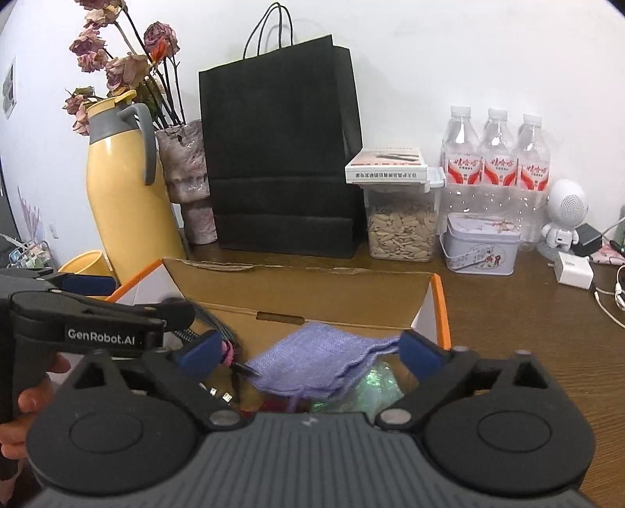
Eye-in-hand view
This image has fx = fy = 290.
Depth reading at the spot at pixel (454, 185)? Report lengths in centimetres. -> roughly 39.8 centimeters
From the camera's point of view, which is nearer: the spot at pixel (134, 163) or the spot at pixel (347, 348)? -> the spot at pixel (347, 348)
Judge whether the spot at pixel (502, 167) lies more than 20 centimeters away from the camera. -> yes
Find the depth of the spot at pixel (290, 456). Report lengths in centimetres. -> roughly 4.5 centimeters
